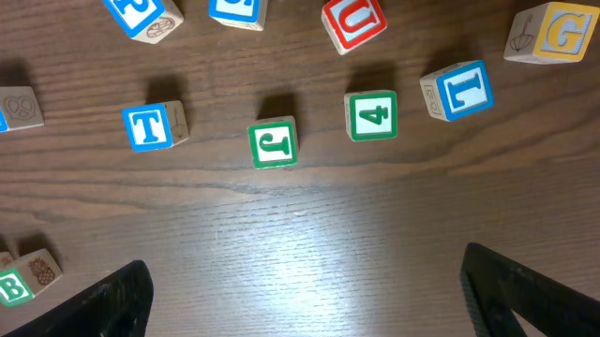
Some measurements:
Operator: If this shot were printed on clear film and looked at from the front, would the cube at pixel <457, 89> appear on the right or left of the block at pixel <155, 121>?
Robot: right
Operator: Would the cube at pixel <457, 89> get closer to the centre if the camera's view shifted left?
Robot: no
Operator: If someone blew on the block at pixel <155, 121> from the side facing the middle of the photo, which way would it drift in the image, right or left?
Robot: left
